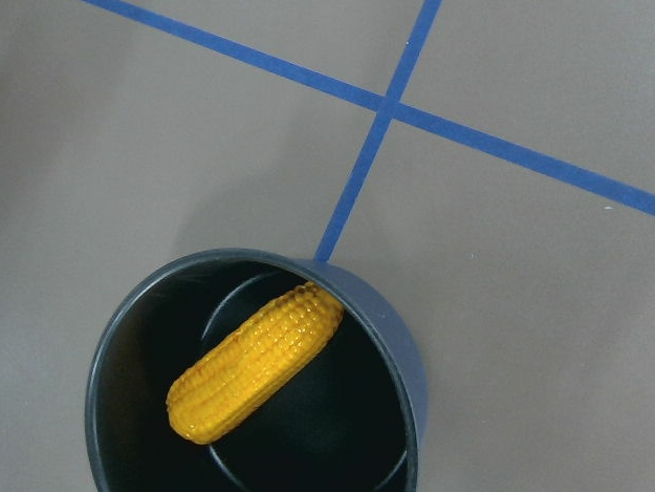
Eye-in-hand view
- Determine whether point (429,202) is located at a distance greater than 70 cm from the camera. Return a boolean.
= false
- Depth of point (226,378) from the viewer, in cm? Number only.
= 28
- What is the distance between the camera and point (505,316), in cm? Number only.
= 27
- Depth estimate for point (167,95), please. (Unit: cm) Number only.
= 34
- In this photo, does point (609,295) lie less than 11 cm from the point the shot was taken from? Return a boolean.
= false
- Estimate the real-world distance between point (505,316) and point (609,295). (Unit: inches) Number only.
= 2
